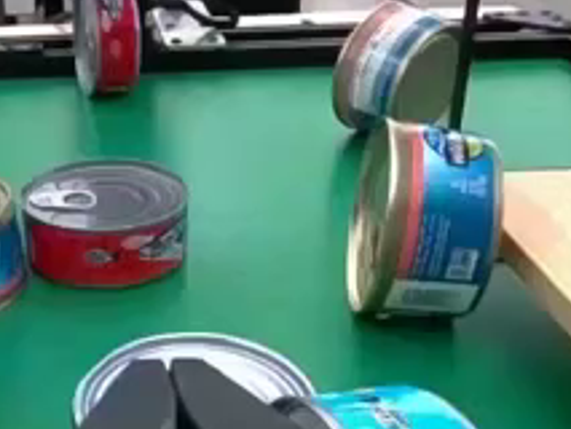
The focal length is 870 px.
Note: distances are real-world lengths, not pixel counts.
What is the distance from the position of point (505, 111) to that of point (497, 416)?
349 millimetres

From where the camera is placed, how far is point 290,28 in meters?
0.78

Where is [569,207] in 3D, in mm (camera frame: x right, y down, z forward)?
(116, -2, 412)

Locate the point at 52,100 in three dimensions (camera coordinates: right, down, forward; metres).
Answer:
(-0.172, -0.085, 0.633)

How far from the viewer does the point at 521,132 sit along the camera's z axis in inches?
24.40

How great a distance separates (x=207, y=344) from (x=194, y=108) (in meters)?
0.34

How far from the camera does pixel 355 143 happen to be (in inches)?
23.16

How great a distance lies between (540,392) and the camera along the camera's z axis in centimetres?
36.4

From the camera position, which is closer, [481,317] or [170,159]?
[481,317]

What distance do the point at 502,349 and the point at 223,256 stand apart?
13.2 centimetres

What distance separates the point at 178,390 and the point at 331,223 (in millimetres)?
390

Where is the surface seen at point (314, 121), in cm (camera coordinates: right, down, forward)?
(1.6, -6.2, 62.1)

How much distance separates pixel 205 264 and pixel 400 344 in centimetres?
10.2

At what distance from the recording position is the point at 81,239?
39.6 cm

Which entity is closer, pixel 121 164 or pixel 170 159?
pixel 121 164

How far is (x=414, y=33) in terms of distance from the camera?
553 mm

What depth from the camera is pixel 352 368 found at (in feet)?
1.20

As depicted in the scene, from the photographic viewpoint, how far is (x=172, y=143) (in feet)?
1.87

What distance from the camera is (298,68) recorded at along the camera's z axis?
739mm

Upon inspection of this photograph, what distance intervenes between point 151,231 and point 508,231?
0.496 feet
